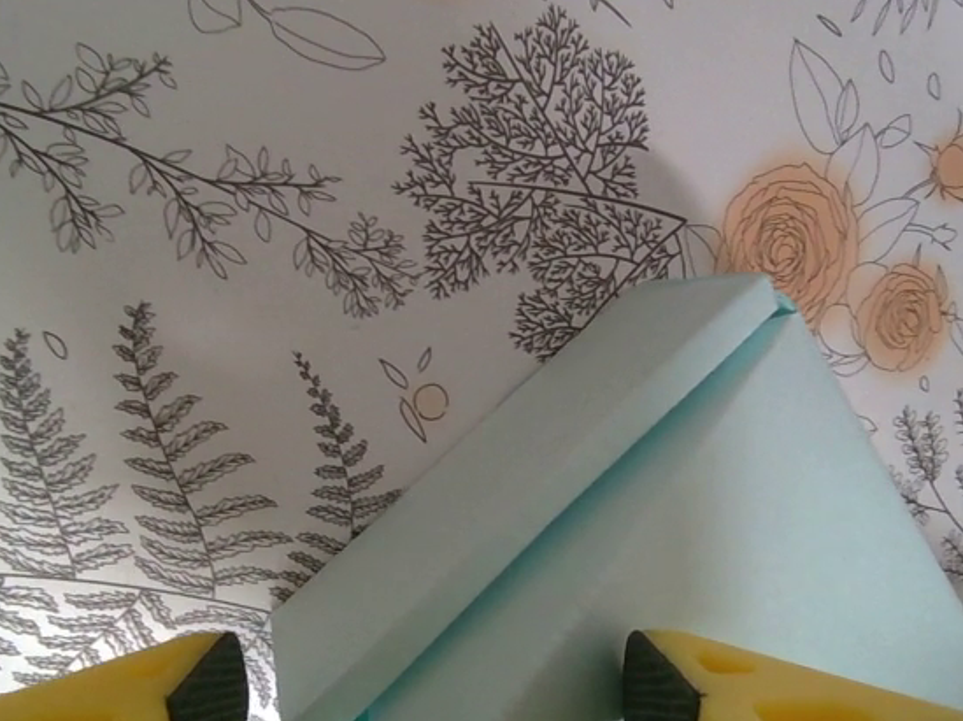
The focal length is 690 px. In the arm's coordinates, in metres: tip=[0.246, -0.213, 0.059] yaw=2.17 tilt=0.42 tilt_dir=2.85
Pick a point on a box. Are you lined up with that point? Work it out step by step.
Box: at (588, 571)
Spot straight below the gripper: (417, 642)
Error right in the picture ~ 0.024 m
Error up in the picture ~ 0.010 m
Picture right, in the arm's axes = (cos(yaw), sin(yaw)) = (cos(2.17), sin(2.17)) = (-0.564, 0.826)
Picture up, in the arm's axes = (-sin(yaw), cos(yaw)) = (-0.826, -0.564)
Move = error right * picture right + error up * picture up = 0.024 * (-0.564, 0.826) + 0.010 * (-0.826, -0.564) = (-0.022, 0.014) m
New position = tip + move = (0.246, -0.213) + (-0.022, 0.014) = (0.224, -0.199) m
Length of the move = sqrt((-0.022)**2 + 0.014**2) = 0.026 m
Lined up (within 0.02 m)? 0.026 >= 0.02, so no
